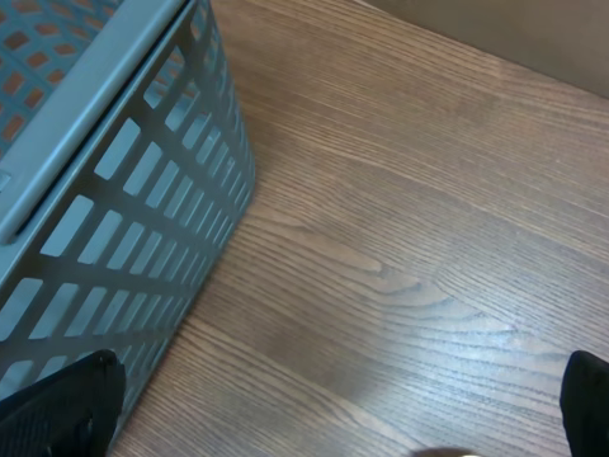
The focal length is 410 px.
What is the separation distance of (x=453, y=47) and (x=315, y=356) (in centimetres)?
35.0

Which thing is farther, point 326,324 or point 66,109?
point 326,324

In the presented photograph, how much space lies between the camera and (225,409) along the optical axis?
36.8 centimetres

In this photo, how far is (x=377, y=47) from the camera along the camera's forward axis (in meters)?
0.443

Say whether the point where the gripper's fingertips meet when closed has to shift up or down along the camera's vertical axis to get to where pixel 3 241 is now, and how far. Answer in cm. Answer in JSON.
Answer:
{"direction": "up", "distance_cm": 3.0}

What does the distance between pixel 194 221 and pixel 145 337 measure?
0.087 meters

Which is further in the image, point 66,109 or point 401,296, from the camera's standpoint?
point 401,296

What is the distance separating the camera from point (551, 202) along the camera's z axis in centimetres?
37.7

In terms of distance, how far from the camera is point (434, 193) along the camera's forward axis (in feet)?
1.292

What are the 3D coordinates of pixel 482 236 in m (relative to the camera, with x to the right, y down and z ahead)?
(0.169, 0.008, 0.377)

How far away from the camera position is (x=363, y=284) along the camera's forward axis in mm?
380

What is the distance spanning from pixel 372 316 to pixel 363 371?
0.048 meters

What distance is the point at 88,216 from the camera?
169 mm

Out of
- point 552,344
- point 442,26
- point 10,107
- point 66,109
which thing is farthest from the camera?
point 442,26

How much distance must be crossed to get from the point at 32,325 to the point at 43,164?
0.073 meters

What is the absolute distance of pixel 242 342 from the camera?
38.1 cm

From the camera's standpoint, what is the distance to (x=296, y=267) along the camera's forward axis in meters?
0.392

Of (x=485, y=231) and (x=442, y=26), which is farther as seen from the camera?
(x=442, y=26)

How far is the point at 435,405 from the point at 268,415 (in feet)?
0.478

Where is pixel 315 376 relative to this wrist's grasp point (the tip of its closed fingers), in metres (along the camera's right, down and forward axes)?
(0.003, 0.097, 0.270)

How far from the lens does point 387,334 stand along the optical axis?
1.201ft

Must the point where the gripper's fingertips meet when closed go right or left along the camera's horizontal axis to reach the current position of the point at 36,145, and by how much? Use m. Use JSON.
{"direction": "left", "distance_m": 0.088}

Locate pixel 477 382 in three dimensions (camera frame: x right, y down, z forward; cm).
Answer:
(15.1, 13.5, 34.6)

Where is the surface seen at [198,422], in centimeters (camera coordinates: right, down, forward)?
(-9.2, 17.0, 36.8)

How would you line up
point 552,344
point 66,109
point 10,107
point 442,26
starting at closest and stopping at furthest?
point 66,109
point 552,344
point 10,107
point 442,26

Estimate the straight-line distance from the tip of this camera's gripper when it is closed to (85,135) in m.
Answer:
0.107

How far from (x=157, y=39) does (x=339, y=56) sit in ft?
1.076
